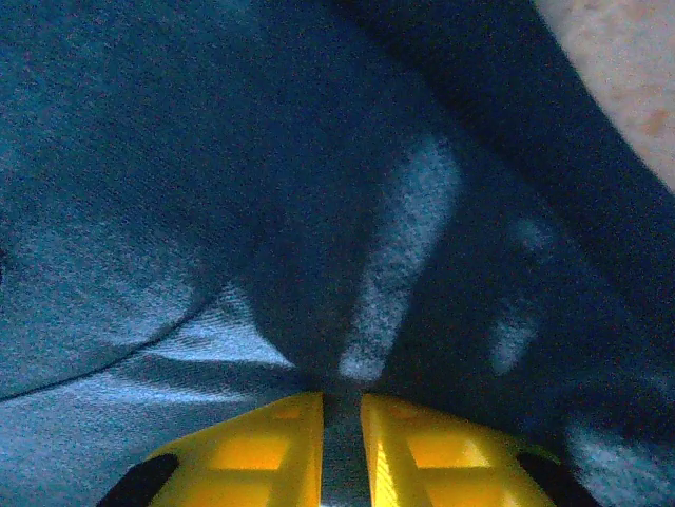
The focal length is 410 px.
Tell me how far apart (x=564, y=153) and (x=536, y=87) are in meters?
0.01

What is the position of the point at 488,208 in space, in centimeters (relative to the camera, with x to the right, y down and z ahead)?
(2.3, -0.7, 6.3)

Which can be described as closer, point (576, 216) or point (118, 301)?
point (576, 216)

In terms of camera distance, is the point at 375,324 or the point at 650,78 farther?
the point at 375,324

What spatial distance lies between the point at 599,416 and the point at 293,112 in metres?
0.08

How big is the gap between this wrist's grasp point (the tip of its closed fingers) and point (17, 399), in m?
0.08

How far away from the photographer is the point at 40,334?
0.290ft

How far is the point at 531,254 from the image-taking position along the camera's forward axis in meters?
0.07

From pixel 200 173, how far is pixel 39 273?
0.04m

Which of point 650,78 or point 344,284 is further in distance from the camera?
point 344,284

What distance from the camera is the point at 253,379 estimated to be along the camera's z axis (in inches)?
3.41

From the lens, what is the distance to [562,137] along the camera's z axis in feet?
0.18

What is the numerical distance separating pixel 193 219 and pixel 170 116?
0.057 ft

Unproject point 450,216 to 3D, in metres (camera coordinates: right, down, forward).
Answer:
(0.017, -0.006, 0.064)

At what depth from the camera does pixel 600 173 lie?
0.189 ft

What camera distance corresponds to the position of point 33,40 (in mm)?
61

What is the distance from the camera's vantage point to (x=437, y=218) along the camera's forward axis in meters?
0.07

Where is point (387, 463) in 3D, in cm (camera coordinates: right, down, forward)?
(0.7, 3.2, 6.3)

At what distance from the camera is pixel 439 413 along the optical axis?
3.07 inches

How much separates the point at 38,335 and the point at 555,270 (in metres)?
0.10

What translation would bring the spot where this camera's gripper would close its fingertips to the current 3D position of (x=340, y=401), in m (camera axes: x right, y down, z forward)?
(-0.001, -0.004, -0.005)

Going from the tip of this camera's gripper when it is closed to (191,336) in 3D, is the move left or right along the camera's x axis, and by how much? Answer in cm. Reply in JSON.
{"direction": "left", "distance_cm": 3.1}

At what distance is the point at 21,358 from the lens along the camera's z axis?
9.2cm

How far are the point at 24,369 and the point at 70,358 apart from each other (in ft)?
0.04
